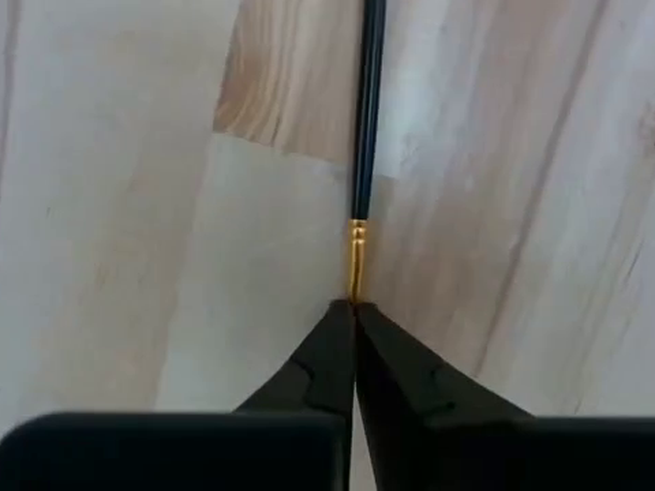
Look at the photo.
- From where this photo was taken, how far away is the point at (89, 277)? [cm] Just the number.
= 8.5
- What's the depth of the paintbrush at pixel (366, 130) in this frame? [cm] Just the number.
= 8.2
- what's the real distance the point at (558, 191) to the paintbrush at pixel (366, 130)
[cm] Just the number.
= 4.2
